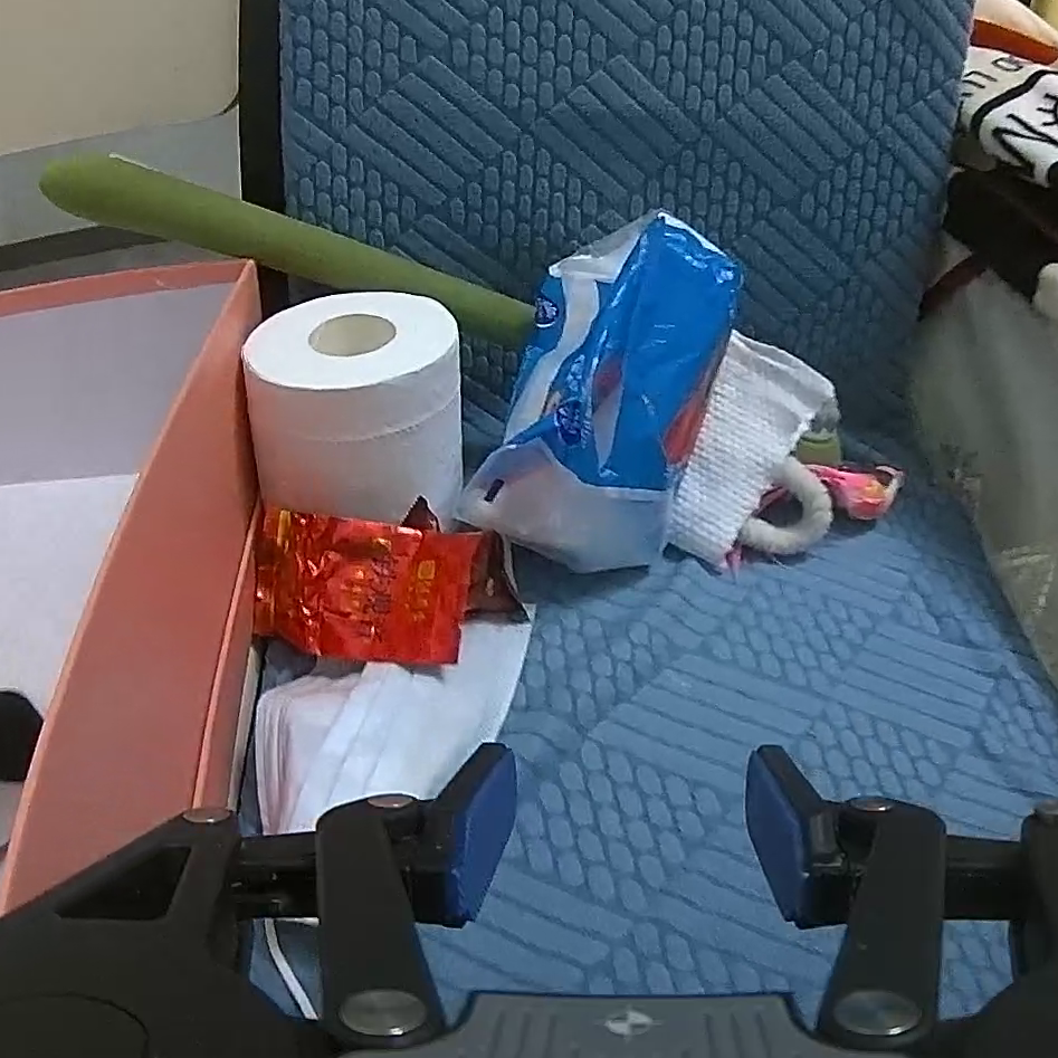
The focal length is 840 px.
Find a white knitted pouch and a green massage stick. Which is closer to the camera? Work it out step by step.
White knitted pouch: at (747, 461), depth ~ 39.3 cm
Green massage stick: at (267, 227), depth ~ 34.2 cm
Depths: 34.2 < 39.3
Closer: green massage stick
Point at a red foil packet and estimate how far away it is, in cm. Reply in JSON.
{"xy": [362, 596], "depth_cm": 31.2}
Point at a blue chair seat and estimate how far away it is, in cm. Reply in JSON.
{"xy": [747, 674], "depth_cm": 35.0}
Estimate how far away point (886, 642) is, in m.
0.372
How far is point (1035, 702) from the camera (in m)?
0.350
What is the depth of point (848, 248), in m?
0.439
